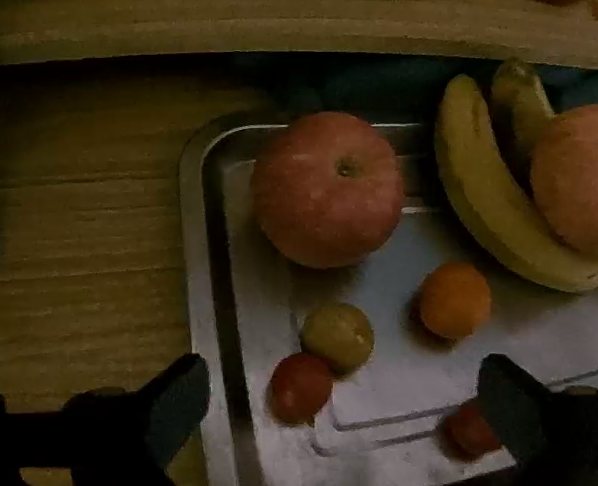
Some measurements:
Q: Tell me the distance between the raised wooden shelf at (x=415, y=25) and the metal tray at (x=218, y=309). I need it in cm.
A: 16.5
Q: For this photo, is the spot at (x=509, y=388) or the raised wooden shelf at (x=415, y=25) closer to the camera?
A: spot at (x=509, y=388)
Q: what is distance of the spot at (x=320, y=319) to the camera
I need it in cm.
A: 22.2
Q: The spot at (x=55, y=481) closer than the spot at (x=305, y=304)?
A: Yes
